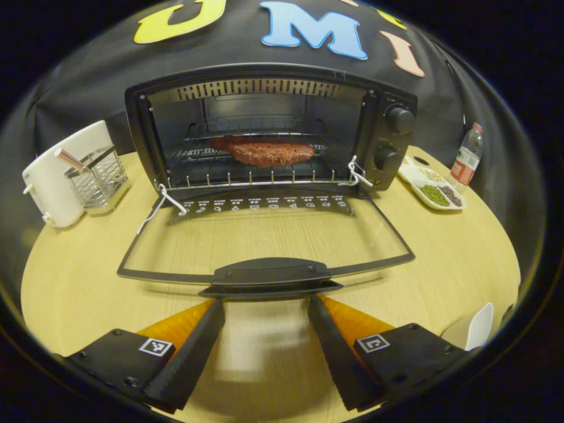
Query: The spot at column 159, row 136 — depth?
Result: Depth: 7.2 inches.
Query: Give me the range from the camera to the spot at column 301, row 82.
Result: About 6.0 inches from the camera.
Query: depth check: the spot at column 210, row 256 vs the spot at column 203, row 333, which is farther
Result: The farther one is the spot at column 210, row 256.
